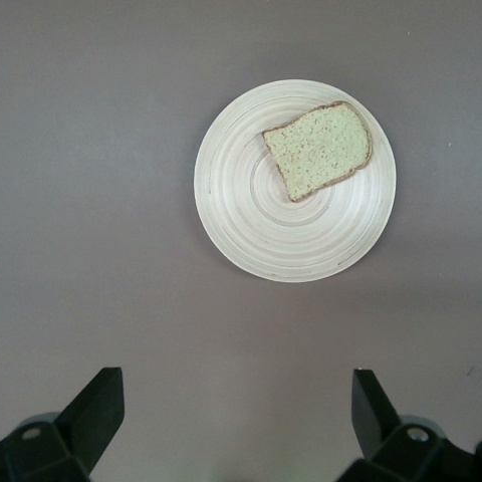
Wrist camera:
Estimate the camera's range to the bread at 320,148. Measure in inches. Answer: 22.7 in
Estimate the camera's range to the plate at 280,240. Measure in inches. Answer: 24.4 in
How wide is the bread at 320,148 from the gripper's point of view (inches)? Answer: 5.5 in
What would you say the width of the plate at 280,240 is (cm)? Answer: 30.0 cm
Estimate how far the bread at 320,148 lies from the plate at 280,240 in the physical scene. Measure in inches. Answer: 6.1 in
